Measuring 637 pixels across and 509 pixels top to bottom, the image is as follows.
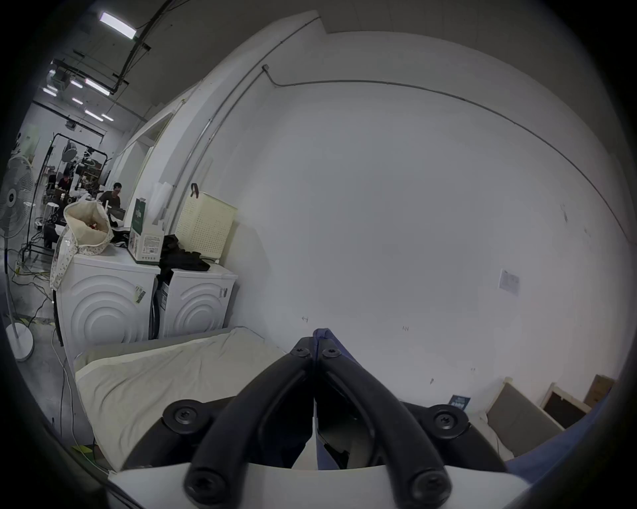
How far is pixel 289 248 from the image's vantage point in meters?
1.37

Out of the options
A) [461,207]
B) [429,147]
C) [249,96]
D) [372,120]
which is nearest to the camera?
[461,207]

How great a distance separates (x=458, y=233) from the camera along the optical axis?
3.310 feet

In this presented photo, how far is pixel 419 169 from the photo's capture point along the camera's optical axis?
1140 mm

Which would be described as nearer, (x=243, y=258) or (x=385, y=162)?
(x=385, y=162)

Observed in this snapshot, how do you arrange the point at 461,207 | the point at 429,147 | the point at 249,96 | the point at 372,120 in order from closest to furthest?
the point at 461,207, the point at 429,147, the point at 372,120, the point at 249,96

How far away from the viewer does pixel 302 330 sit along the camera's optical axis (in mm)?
1241

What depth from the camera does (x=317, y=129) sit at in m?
1.47

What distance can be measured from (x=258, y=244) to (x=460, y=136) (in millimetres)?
1909

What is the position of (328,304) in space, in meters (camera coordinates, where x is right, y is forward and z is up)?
(0.067, 1.215, -0.324)

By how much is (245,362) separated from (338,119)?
1.98 metres

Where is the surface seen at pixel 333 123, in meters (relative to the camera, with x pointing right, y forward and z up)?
(0.136, 1.422, 1.179)

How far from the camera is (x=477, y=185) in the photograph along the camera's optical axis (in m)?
0.98

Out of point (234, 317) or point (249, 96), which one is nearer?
point (234, 317)

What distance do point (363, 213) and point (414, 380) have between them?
1177mm

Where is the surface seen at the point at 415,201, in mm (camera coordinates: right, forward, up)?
(645, 1128, 361)

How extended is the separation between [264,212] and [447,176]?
4.741 ft

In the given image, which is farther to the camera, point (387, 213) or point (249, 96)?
point (249, 96)

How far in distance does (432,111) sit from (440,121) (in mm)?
144

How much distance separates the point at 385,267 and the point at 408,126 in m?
1.19

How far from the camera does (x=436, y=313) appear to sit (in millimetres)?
991

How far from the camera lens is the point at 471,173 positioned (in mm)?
1003

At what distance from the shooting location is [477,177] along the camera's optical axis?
98.4 centimetres
